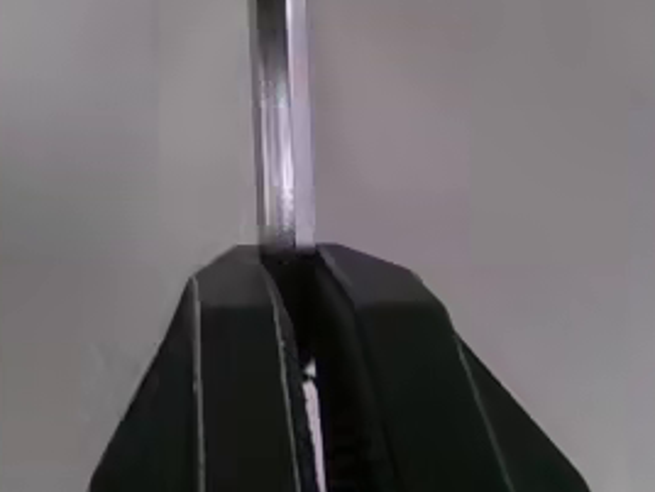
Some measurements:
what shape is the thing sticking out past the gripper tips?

long, straight and narrow

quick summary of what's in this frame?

Two dark gripper fingers with a shiny metallic bar extending from between their tips, against a plain grey background.

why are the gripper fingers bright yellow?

they aren't, they're black

Range to the spot at (279, 116)?

10.6 centimetres

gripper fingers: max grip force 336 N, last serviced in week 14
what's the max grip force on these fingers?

The max grip force is 336 N.

Say the depth of the spot at pixel (164, 30).

9.9 centimetres

